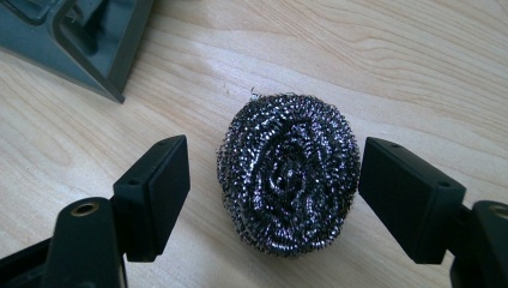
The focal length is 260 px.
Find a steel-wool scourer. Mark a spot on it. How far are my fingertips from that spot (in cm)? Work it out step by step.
Where the fingertips would meet: pixel (274, 159), depth ~ 11.2 cm
Steel-wool scourer: pixel (288, 174), depth ~ 10.2 cm
Ahead = object depth - fingertip depth = 10.2 - 11.2 = -1.0 cm
Right of the fingertips ~ 0.5 cm
Down from the fingertips ~ 0.6 cm
Total distance = sqrt(ahead**2 + right**2 + down**2) = sqrt((-1.0)**2 + 0.5**2 + 0.6**2) = 1.3 cm
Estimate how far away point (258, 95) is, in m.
0.15
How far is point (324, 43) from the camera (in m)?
0.16
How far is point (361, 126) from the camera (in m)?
0.15
